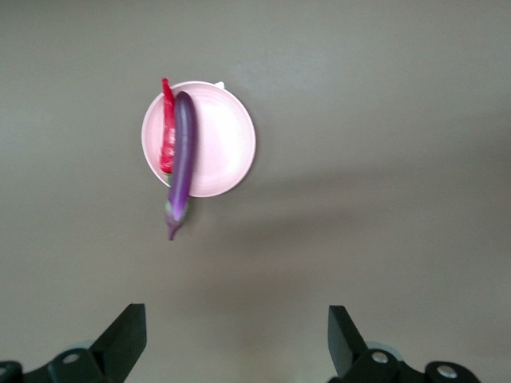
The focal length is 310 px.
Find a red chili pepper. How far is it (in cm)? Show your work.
Pixel: (169, 120)
Opposite edges: (166, 172), (169, 87)
Size in the image = √((169 − 166)² + (172 − 87)²) = 85 px
Physical size ≈ 14.3 cm
Depth = focal length × physical size ÷ size in the image = 310 × 14.3 ÷ 85 = 52.2 cm
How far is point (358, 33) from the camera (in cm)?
49.6
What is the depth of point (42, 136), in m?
0.571
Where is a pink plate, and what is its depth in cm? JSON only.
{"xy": [226, 148], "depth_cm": 54.7}
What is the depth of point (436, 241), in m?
0.564
